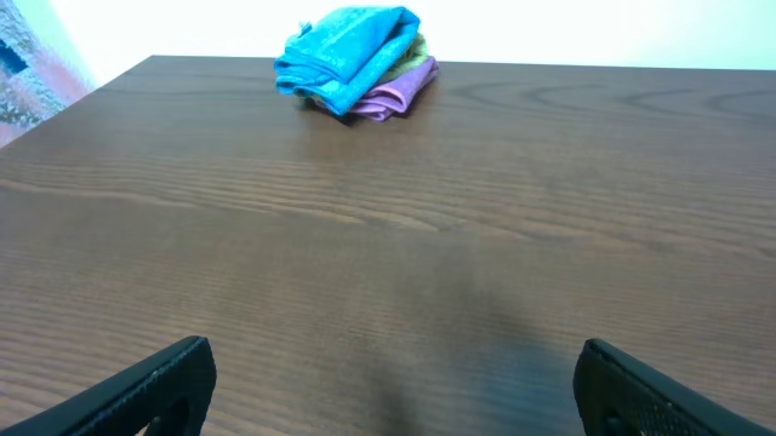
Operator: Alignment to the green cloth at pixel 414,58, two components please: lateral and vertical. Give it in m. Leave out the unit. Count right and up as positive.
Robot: 0.03, 0.04
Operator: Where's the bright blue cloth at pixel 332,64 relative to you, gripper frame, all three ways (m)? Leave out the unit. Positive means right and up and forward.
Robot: -0.06, 0.04, 0.35
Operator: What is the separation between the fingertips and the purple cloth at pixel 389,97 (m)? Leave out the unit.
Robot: 0.39
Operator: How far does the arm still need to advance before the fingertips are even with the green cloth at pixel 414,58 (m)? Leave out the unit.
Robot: 0.44
